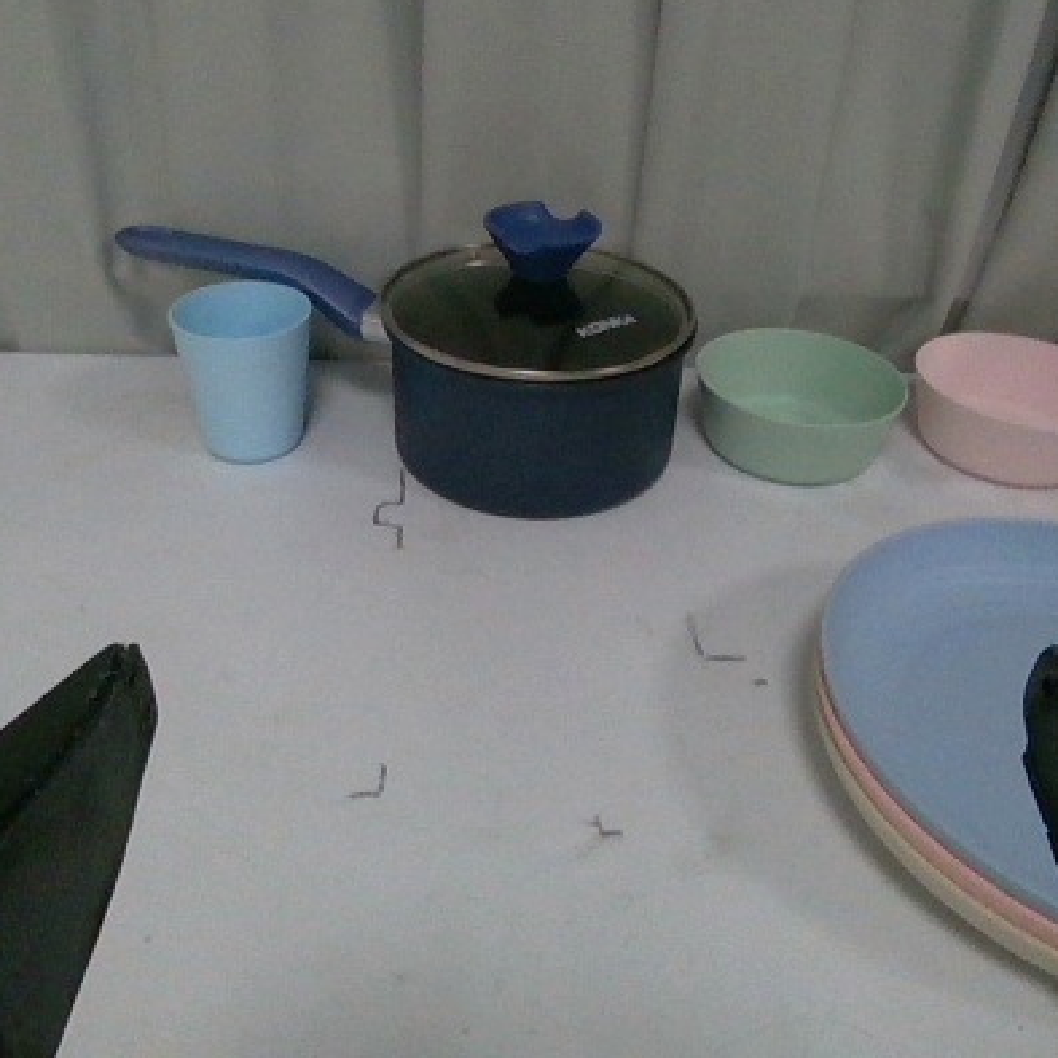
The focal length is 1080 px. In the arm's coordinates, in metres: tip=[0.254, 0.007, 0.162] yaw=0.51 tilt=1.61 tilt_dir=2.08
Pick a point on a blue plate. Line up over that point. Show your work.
Blue plate: pixel (938, 621)
Going straight down, the gripper lands: below the image
Error right in the image ≈ 0.207 m
Error up in the image ≈ 0.297 m
Image right, in the arm's axes = (cos(yaw), sin(yaw)) = (cos(0.51), sin(0.51)) = (0.873, 0.488)
Image up, in the arm's axes = (-sin(yaw), cos(yaw)) = (-0.488, 0.873)
Move = error right × image right + error up × image up = 0.207 × (0.873, 0.488) + 0.297 × (-0.488, 0.873) = (0.036, 0.360) m
Goal = tip + move = (0.254, 0.007) + (0.036, 0.360) = (0.290, 0.367) m
Length of the move = √(0.036² + 0.360²) = 0.362 m
Lined up already (within 0.02 m)? 0.362 ≥ 0.02, so no
